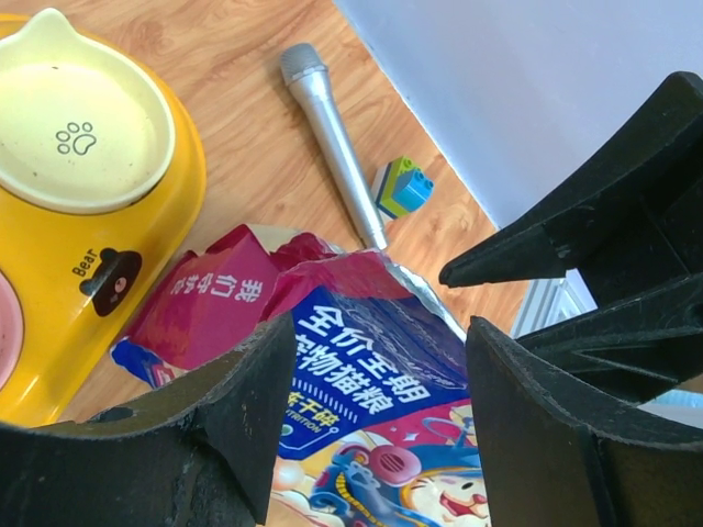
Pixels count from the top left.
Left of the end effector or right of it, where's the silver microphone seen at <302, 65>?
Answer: Hmm, left.
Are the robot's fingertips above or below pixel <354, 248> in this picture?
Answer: The robot's fingertips appear below pixel <354, 248> in the picture.
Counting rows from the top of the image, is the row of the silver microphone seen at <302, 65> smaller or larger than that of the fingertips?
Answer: The row number is smaller for the silver microphone seen at <302, 65>.
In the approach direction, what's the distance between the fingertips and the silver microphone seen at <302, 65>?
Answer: Around 0.386 meters to go.
